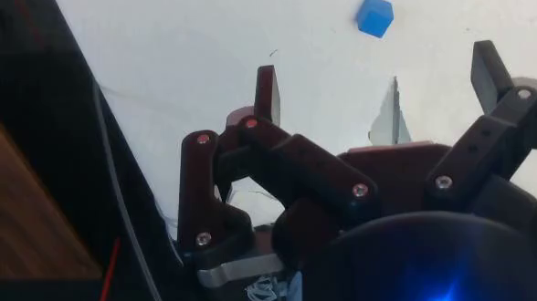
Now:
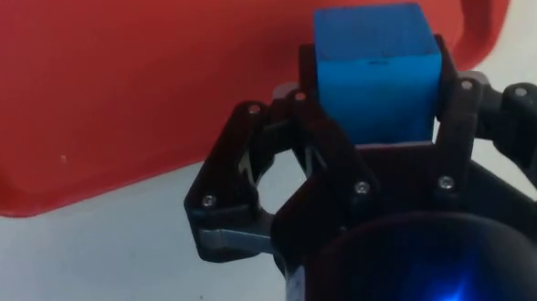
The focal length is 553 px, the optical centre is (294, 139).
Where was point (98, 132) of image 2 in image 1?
out of view
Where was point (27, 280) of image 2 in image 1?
out of view
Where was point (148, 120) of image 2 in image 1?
out of view
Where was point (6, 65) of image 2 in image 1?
out of view
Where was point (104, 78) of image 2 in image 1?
out of view
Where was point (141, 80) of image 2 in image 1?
out of view
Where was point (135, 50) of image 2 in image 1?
out of view
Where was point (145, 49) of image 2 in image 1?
out of view
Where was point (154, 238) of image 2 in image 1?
out of view
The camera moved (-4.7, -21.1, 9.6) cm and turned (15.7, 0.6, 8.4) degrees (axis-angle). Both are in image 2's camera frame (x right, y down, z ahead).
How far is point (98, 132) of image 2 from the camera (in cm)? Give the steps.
In image 1: out of view, so can't triangulate
Estimated depth ≈ 37.0 cm
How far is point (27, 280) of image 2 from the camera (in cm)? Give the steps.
In image 1: out of view, so can't triangulate
Estimated depth ≈ 43.7 cm
